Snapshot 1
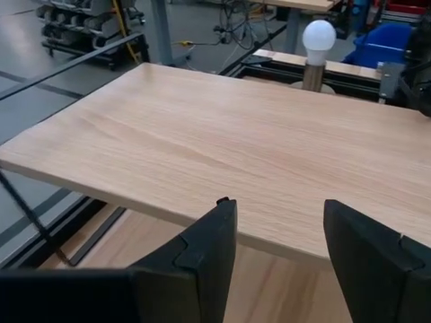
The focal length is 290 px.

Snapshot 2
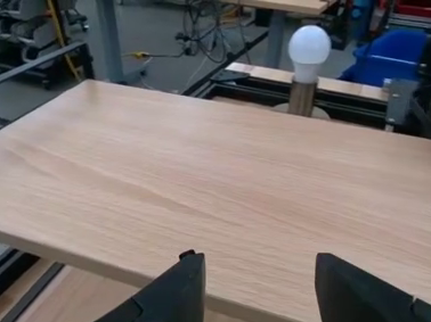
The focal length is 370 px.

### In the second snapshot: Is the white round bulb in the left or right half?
right

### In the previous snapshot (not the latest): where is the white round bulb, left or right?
right

